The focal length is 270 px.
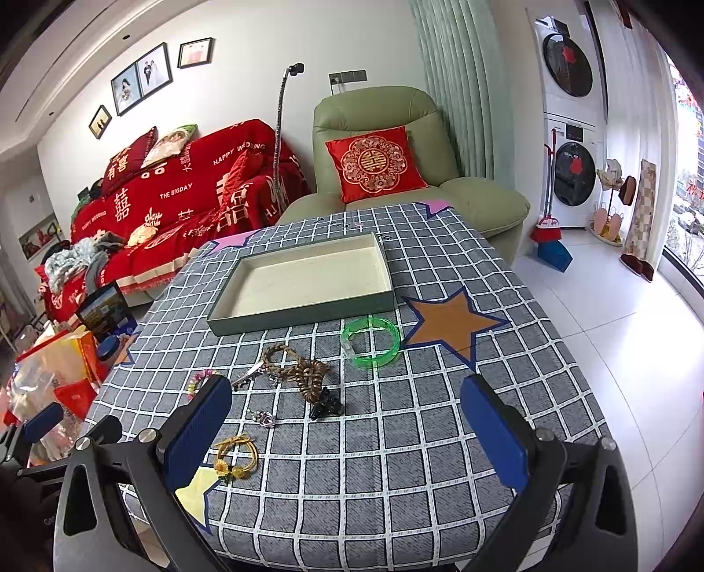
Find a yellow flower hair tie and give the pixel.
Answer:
(235, 457)

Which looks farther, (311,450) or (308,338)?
(308,338)

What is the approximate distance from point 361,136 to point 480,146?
604mm

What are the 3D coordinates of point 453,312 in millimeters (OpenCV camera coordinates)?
(153, 17, 360)

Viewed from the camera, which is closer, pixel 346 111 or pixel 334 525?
pixel 334 525

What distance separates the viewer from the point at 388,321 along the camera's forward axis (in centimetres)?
36.4

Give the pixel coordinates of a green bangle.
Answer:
[371,340]

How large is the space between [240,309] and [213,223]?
99.0cm

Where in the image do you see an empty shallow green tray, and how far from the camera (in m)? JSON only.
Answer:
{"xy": [303, 311], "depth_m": 0.378}

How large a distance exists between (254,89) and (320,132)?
2.594ft

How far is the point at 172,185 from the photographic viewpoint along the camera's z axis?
154.9 cm

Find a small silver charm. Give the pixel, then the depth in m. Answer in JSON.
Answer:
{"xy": [263, 417], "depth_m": 0.279}

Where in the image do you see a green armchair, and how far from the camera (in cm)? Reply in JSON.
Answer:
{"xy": [440, 158], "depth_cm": 122.9}

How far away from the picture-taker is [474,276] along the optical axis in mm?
419

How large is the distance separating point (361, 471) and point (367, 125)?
1.503 m

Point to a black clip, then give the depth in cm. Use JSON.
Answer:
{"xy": [326, 405], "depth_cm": 27.0}

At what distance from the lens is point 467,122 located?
108.0 cm

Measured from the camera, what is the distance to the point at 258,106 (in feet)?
4.938

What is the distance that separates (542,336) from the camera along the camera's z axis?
286 mm

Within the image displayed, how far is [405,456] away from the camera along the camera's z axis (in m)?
0.221

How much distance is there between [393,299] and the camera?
0.374 meters

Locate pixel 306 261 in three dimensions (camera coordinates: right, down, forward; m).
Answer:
(-0.077, -0.081, 0.545)
